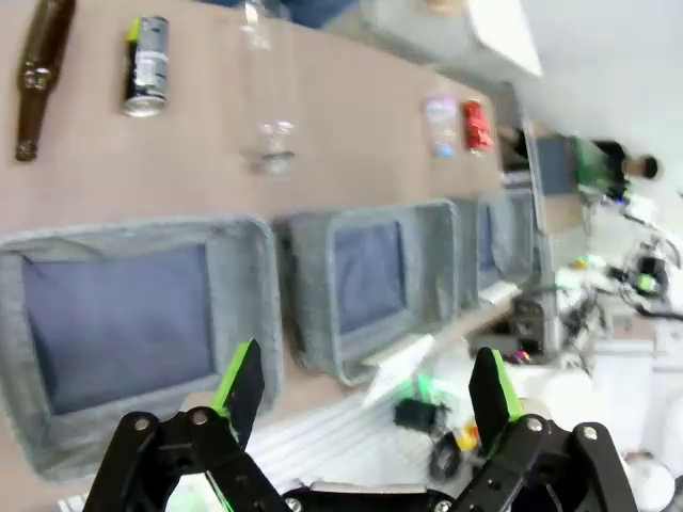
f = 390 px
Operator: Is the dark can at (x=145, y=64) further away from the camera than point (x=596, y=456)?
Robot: Yes
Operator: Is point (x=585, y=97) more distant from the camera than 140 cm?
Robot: Yes
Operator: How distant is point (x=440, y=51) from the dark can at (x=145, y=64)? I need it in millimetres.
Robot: About 2481 mm.
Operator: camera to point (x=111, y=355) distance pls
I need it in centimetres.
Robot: Around 35.8 cm.
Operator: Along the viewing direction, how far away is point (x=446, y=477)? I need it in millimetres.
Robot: I'd say 996 mm.
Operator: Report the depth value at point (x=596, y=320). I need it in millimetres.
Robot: Around 2118 mm.
